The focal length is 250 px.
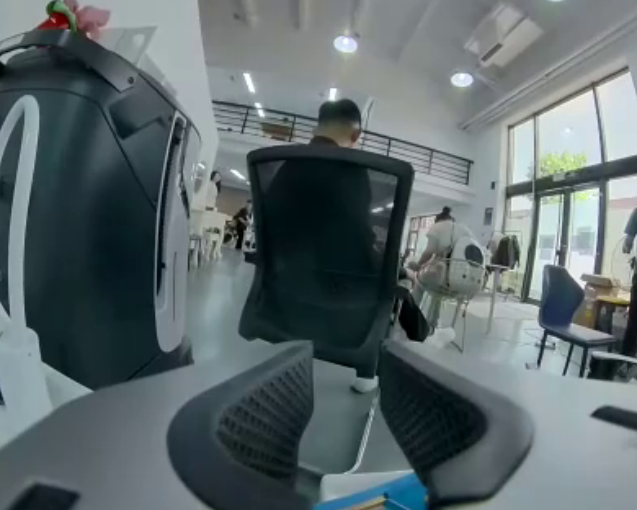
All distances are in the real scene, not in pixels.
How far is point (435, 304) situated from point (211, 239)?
3413 millimetres

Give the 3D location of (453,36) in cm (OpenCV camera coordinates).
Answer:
(293.6, -486.8, 378.4)

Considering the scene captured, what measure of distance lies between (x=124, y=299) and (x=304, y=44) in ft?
22.346

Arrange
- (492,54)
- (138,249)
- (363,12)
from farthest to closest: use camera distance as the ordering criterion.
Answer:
(363,12) > (492,54) > (138,249)

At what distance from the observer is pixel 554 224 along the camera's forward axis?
3.876 metres

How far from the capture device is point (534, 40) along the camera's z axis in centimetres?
279.3

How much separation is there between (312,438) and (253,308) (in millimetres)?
574

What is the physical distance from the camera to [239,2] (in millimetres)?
3995

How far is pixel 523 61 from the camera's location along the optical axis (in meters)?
3.377

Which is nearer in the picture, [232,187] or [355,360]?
[355,360]

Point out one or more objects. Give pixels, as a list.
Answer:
- blue squeegee (376, 499)

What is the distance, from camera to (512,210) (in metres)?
5.008

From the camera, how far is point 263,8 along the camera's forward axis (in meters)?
4.229

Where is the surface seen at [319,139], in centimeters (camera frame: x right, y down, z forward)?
(-0.4, -43.4, 87.5)

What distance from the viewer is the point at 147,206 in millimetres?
627

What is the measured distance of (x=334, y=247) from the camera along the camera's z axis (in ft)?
2.344

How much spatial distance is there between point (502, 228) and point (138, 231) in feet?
22.235

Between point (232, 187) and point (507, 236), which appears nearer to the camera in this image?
point (507, 236)
